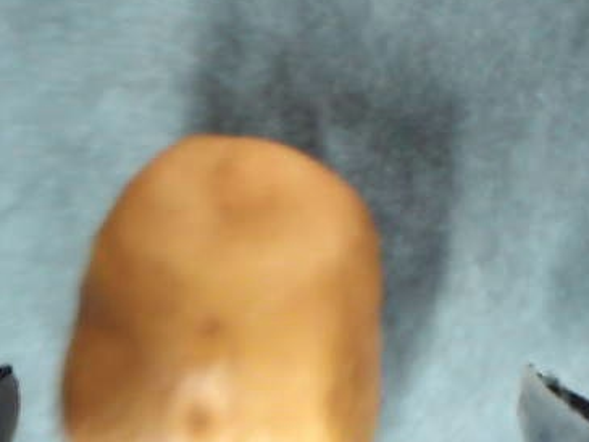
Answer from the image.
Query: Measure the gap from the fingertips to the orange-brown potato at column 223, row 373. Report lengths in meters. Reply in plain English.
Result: The orange-brown potato at column 223, row 373 is located 0.025 meters from the end effector's fingertips.
